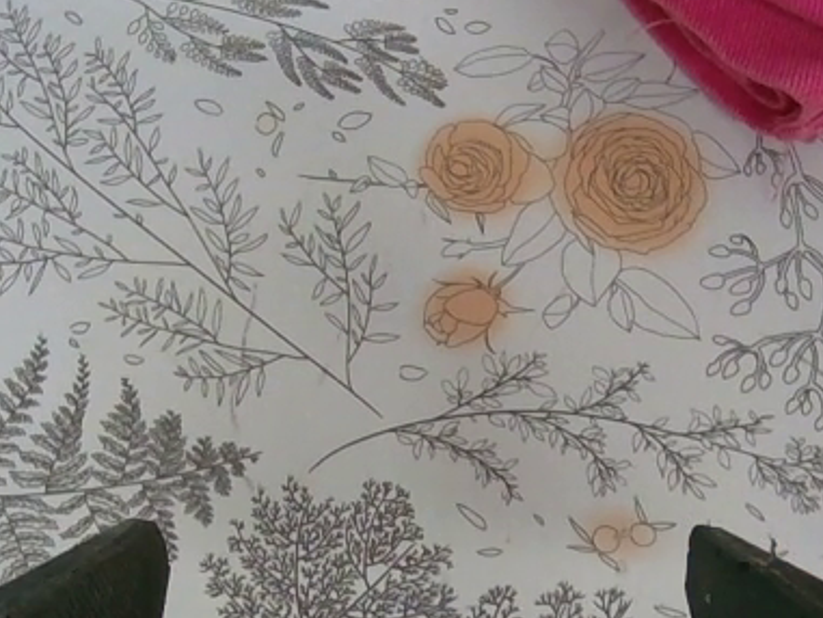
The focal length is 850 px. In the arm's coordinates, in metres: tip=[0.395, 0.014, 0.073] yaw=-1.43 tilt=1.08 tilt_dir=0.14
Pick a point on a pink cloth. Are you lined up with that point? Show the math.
Pink cloth: at (819, 22)
Going straight down, the gripper lands at: (424, 560)
Offset right in the picture ≈ 0.087 m
Offset up in the picture ≈ 0.116 m
Picture right, in the arm's axes = (cos(yaw), sin(yaw)) = (cos(-1.43), sin(-1.43)) = (0.140, -0.990)
Picture up, in the arm's axes = (-sin(yaw), cos(yaw)) = (0.990, 0.140)
Move = offset right × picture right + offset up × picture up = 0.087 × (0.140, -0.990) + 0.116 × (0.990, 0.140) = (0.127, -0.070) m
Goal = tip + move = (0.395, 0.014) + (0.127, -0.070) = (0.522, -0.056) m
Distance to move = √(0.127² + (-0.070)²) = 0.145 m
Lined up (within 0.02 m)? 0.145 ≥ 0.02, so no
